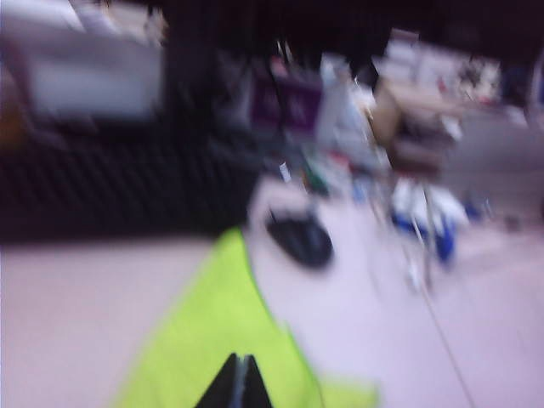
What is the longest dimension of the black mouse in millimetres? A rough figure will do. 81 mm
Estimate depth: the black mouse. In millimetres, please. A rough figure will do. 460 mm
